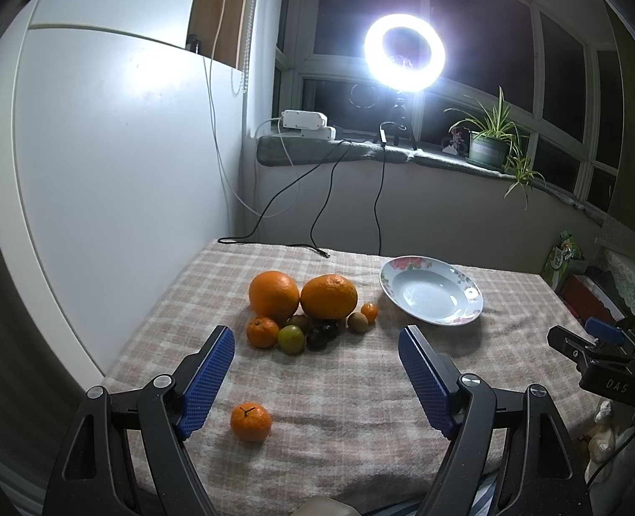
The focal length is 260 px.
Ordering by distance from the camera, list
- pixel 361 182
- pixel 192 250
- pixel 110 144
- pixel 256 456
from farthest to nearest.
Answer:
pixel 361 182 → pixel 192 250 → pixel 110 144 → pixel 256 456

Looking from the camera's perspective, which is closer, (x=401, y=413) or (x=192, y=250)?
(x=401, y=413)

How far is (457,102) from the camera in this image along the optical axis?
112.3 centimetres

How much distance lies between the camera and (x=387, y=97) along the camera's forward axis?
1.222m

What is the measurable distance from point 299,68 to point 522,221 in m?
1.305

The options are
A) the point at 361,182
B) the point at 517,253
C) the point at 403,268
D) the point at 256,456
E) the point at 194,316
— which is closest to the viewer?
the point at 256,456

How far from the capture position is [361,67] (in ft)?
3.625

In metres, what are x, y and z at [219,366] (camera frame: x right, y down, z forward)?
(-0.040, 0.045, 0.094)

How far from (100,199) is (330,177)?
0.579 metres

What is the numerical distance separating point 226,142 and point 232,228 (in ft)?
0.794

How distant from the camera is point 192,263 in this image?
0.434 metres

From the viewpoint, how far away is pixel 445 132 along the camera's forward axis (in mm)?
1220

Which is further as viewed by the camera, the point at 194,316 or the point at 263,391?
the point at 194,316

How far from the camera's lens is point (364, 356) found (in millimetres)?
289

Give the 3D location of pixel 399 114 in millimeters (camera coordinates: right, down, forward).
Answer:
(263, -462, 705)

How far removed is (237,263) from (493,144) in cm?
82.7

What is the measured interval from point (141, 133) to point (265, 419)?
0.380m

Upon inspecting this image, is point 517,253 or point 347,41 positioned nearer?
point 517,253

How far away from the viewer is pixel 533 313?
358mm

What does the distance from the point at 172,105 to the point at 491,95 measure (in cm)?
166.1

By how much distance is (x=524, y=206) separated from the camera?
66.8 cm

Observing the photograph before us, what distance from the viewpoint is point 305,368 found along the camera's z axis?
269 millimetres

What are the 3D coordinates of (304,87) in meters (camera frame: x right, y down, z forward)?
(-0.075, -0.965, 1.228)
